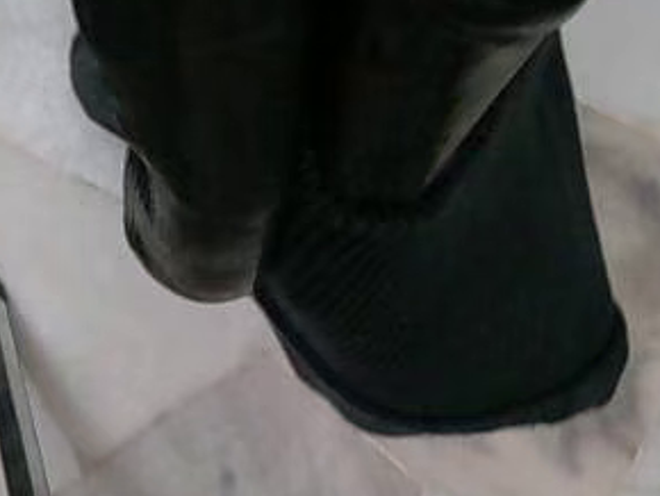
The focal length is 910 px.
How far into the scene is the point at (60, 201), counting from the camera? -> 654 millimetres
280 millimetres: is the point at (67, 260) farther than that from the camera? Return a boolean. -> True
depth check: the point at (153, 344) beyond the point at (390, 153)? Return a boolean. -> True
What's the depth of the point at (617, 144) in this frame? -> 683 millimetres
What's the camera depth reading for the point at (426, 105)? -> 69 millimetres
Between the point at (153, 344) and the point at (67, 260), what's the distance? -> 91 millimetres
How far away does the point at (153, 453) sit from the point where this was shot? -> 710 millimetres
